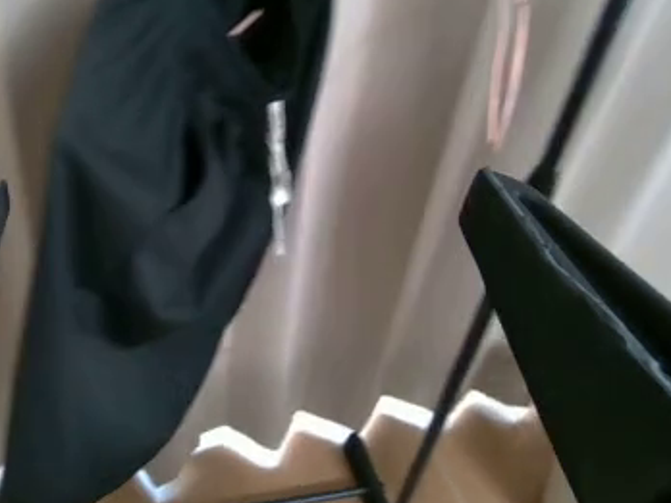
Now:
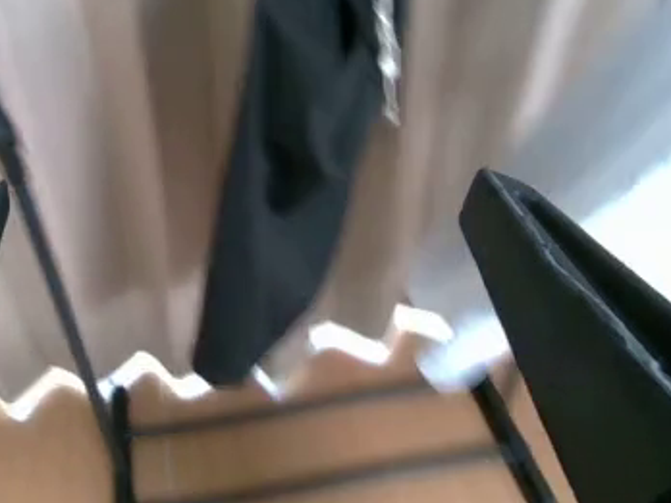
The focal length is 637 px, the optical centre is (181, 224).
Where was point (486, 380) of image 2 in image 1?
[378, 491]
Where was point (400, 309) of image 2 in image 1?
[300, 415]
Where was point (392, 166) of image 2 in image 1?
[285, 275]
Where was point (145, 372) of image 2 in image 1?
hidden
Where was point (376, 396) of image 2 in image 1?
out of view
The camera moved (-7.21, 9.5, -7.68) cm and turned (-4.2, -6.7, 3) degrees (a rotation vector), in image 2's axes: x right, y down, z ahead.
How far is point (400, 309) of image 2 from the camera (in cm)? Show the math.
Match in image 1: (300, 415)
Lens distortion: small
With the camera's turn undone = (300, 415) rotated by (4.2, 6.7, -3) degrees = (385, 362)
Disparity in y = 362 - 309 = 53 px
Pixels from centre = 362 - 224 = 138 px
Depth = (focal length * move down - pixels from centre * move ahead) / disparity = (637 * 9.5 - 138 * (-7.68)) / 53 = (6051.5 - (-1059.84)) / 53 = 7111.34 / 53 = 134.2 cm
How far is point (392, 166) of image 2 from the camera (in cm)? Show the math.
Match in image 1: (285, 275)
Lens distortion: small
With the camera's turn undone = (285, 275) rotated by (4.2, 6.7, -3) degrees = (364, 221)
Disparity in y = 221 - 166 = 55 px
Pixels from centre = 221 - 224 = -3 px
Depth = (focal length * move down - pixels from centre * move ahead) / disparity = (637 * 9.5 - (-3) * (-7.68)) / 55 = (6051.5 - 23.04) / 55 = 6028.46 / 55 = 109.6 cm
